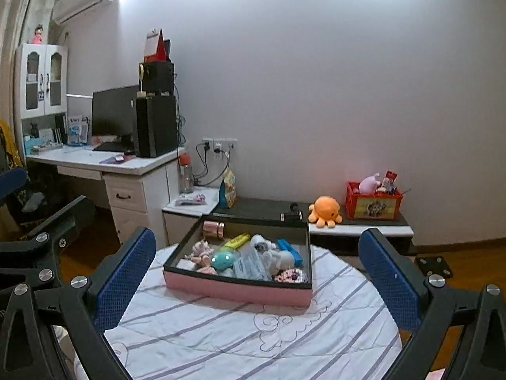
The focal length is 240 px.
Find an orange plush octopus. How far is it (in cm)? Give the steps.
Position in the image: (324, 211)
Edges: (325, 196), (325, 225)
Size in the image = 225 - 196 = 29 px
Actual size ≈ 15.9 cm
Distance from the camera = focal length · actual size / size in the image = 240 · 15.9 / 29 = 131.6 cm
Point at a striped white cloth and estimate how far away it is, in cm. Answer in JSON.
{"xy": [186, 347], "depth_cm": 28.1}
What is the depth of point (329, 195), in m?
1.527
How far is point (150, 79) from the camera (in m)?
1.304
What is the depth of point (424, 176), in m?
1.364
